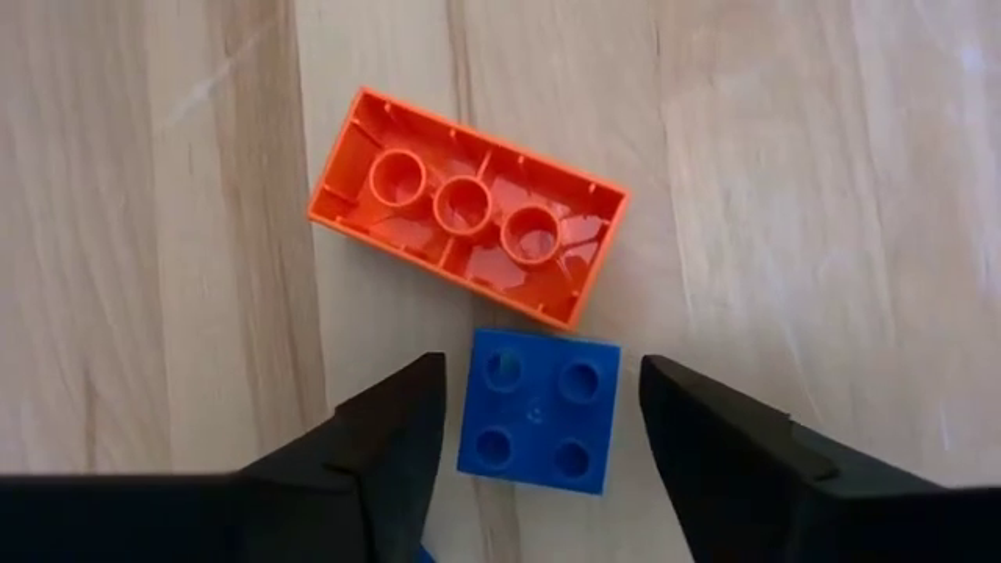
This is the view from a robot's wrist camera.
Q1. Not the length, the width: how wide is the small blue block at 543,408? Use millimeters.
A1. 31 millimeters or so.

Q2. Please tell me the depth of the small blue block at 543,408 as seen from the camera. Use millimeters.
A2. 107 millimeters or so.

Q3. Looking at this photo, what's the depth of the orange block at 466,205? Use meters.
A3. Roughly 0.114 meters.

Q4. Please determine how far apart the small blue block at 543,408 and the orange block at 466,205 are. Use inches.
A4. 1.9 inches

